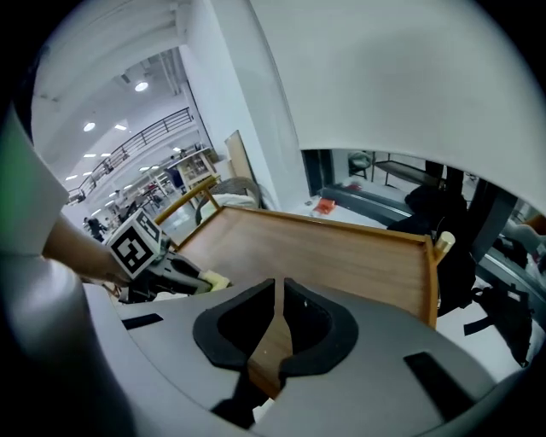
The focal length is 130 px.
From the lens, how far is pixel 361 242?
21.1 cm

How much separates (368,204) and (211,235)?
2.536 ft

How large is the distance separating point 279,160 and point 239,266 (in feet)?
2.005

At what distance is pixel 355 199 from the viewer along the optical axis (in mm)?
701

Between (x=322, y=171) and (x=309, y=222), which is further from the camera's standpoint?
(x=322, y=171)

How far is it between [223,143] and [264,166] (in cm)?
115.8

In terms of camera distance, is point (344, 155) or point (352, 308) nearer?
point (352, 308)

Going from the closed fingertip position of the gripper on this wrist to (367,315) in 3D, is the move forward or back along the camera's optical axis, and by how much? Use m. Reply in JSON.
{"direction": "back", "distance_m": 0.056}

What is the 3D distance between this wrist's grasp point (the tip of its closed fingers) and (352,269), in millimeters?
150

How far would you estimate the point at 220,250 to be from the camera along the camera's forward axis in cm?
32.5

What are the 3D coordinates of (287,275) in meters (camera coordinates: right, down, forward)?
(0.014, 0.103, 0.216)

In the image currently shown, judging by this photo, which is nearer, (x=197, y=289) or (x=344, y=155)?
(x=197, y=289)

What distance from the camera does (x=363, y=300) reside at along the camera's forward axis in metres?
0.066

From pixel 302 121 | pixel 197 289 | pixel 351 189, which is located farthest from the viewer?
pixel 351 189

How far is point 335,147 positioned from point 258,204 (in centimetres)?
52.8

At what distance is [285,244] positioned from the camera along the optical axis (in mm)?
272

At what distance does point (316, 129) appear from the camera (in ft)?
1.690

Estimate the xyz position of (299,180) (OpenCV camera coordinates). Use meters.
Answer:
(0.134, -0.234, 0.812)

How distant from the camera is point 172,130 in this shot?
3.746 m

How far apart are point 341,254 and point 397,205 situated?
652 millimetres

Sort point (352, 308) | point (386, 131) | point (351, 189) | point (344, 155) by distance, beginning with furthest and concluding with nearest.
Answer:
point (344, 155) > point (351, 189) > point (386, 131) > point (352, 308)

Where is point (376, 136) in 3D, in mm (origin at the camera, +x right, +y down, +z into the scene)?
(323, -264, 326)

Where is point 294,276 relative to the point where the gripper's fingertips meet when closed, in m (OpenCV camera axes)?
(0.034, 0.050, 0.102)

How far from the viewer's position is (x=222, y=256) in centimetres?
30.5

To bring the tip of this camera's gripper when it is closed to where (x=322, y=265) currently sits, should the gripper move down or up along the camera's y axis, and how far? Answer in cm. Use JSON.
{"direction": "down", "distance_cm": 3.0}

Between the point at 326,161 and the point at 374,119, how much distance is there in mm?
546

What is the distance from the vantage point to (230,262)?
28.1 centimetres
